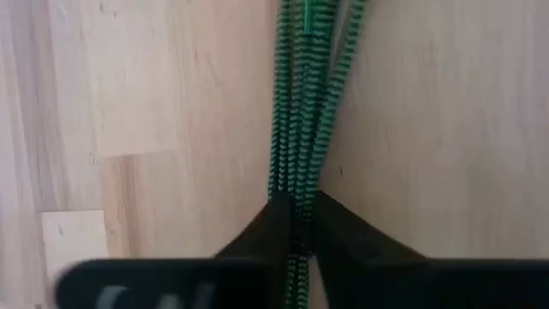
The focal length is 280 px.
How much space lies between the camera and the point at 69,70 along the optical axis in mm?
115

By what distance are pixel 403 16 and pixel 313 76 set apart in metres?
0.032

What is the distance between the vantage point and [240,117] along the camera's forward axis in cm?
9.9

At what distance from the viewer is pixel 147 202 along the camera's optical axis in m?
0.112

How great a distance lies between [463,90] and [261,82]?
62 mm

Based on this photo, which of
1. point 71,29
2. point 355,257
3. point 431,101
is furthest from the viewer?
point 71,29

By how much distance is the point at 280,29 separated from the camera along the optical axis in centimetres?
9.2

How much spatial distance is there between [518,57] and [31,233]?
202mm

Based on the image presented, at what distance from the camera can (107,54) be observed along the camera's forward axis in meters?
0.110

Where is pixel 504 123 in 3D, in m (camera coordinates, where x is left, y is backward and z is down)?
(-0.066, -0.079, -0.010)

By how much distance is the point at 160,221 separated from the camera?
0.367 ft

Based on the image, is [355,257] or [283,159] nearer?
[355,257]

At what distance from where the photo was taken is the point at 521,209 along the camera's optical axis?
0.080m

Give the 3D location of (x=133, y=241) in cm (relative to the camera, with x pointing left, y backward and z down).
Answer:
(6.1, -11.6, 3.6)

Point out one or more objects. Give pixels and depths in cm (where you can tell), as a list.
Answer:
- teal bin (295, 202): 9.5 cm
- cable (305, 94)

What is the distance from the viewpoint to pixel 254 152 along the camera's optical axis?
0.099 meters

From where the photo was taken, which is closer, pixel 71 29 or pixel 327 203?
pixel 327 203

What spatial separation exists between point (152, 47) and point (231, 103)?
0.038 m
